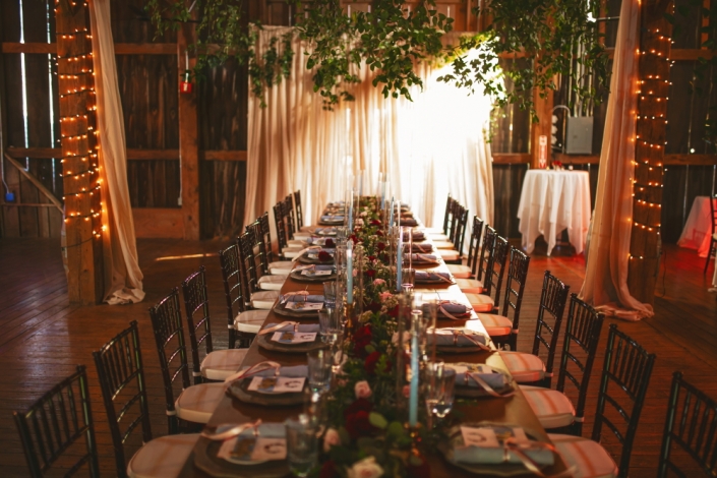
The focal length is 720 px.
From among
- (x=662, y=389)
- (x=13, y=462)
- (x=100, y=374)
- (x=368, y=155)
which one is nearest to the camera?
(x=100, y=374)

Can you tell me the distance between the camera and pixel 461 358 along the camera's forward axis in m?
2.54

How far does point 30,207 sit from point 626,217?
23.3ft

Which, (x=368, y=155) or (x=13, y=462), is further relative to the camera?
(x=368, y=155)

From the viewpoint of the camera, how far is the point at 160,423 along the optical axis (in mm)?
3572

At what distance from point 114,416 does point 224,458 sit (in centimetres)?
66

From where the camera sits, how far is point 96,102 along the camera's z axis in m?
5.75

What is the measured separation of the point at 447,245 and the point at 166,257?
3.48 metres

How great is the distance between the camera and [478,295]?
442cm

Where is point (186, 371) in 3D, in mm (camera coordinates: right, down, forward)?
(-730, 563, 3066)

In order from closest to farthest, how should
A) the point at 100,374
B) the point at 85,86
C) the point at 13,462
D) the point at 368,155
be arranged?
the point at 100,374 < the point at 13,462 < the point at 85,86 < the point at 368,155

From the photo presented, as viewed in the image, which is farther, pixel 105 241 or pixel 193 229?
pixel 193 229

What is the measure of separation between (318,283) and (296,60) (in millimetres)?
5188

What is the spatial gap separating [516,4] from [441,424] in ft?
14.7

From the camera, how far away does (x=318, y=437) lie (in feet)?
5.50

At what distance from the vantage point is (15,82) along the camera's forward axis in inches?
353

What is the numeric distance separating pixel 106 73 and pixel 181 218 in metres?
3.41

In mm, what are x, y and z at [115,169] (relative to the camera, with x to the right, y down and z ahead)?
(-1968, -564, 5848)

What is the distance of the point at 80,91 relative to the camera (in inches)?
221

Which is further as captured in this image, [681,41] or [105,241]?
[681,41]

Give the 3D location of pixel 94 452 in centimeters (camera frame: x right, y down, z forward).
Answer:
(-75, 61, 205)

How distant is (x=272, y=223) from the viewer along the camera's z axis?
28.1 feet

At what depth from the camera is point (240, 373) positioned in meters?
2.28
